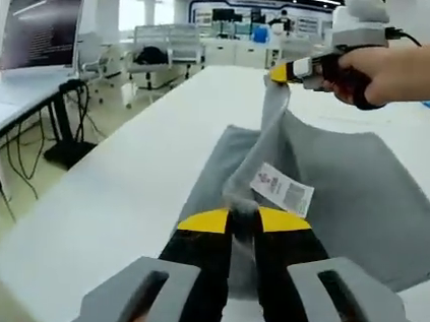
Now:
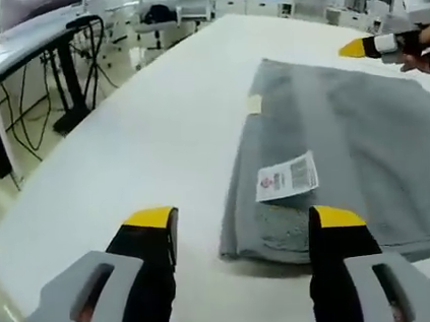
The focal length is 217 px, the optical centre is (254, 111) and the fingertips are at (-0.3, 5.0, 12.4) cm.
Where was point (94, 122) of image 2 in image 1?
[86, 169]
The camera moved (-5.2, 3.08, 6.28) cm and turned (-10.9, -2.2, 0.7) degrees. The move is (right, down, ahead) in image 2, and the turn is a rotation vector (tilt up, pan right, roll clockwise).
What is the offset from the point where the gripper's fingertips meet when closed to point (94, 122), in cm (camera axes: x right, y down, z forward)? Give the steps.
Match in image 1: (86, 169)
Lens distortion: too large to triangulate
Estimated depth ≈ 21.4 cm
Right of the camera ≈ -19.8 cm
Down from the camera ≈ 1.3 cm
Offset = (right, down, depth) - fingertips = (-19.8, 1.3, 21.4) - (-0.3, 5.0, 12.4) = (-19.5, -3.7, 9.0) cm
If I closed now, would that point be between the fingertips? no
